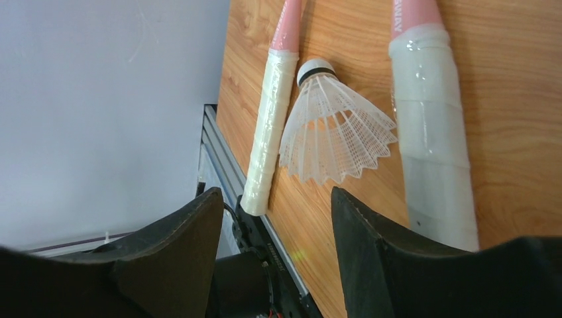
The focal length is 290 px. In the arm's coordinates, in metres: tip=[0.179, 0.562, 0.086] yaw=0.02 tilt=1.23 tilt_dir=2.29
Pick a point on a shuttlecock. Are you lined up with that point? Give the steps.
Shuttlecock: pixel (331, 136)
Going straight down, the gripper lands at: (362, 181)
Gap right in the picture ≈ -0.020 m
Gap up in the picture ≈ 0.028 m
Picture right, in the arm's axes = (cos(yaw), sin(yaw)) = (cos(0.02), sin(0.02)) = (1.000, 0.020)
Picture up, in the arm's axes = (-sin(yaw), cos(yaw)) = (-0.020, 1.000)
Move = gap right × picture right + gap up × picture up = -0.020 × (1.000, 0.020) + 0.028 × (-0.020, 1.000) = (-0.021, 0.028) m
New position = tip + move = (0.179, 0.562) + (-0.021, 0.028) = (0.158, 0.590) m
Length of the move = √((-0.021)² + 0.028²) = 0.035 m
Lined up (within 0.02 m)? 0.035 ≥ 0.02, so no
